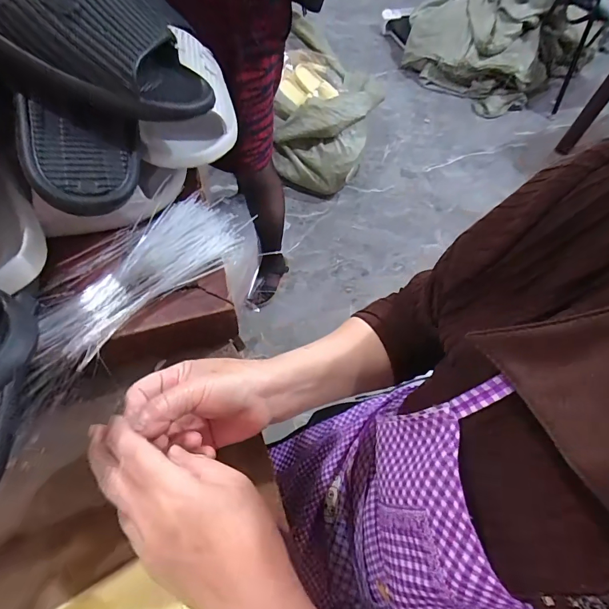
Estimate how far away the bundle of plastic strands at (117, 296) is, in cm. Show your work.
Endpoints: (28, 392), (235, 217)
Actual span ≈ 26.1 cm
Span in the image = √((235 − 28)² + (392 − 217)²) = 271 px
Focal length ≈ 380 px
Depth = focal length × actual span / span in the image = 380 × 26.1 / 271 = 36.6 cm
